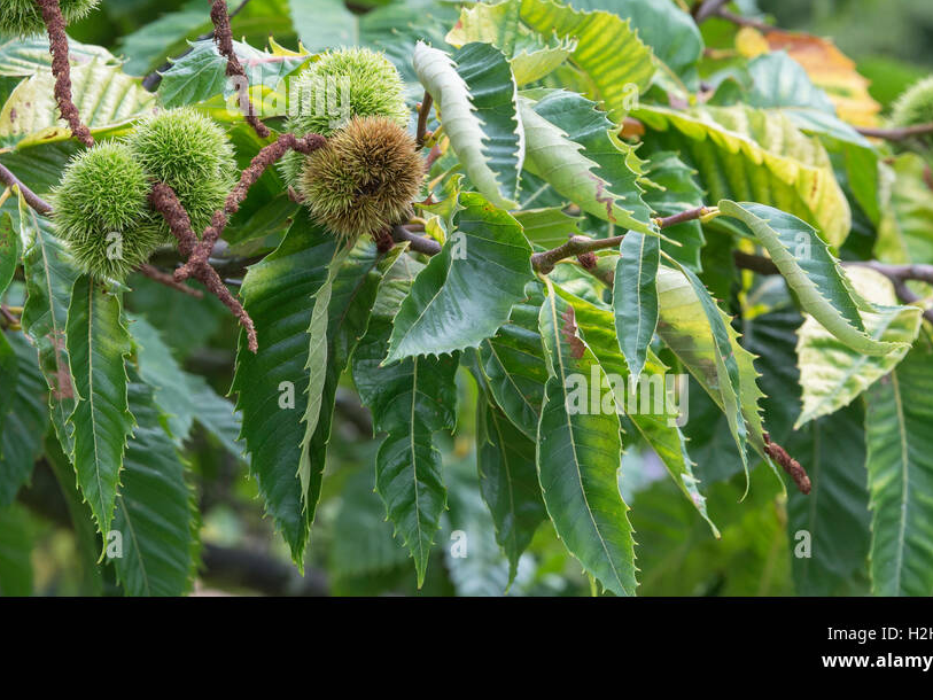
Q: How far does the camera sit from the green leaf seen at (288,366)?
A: Its depth is about 68.6 cm.
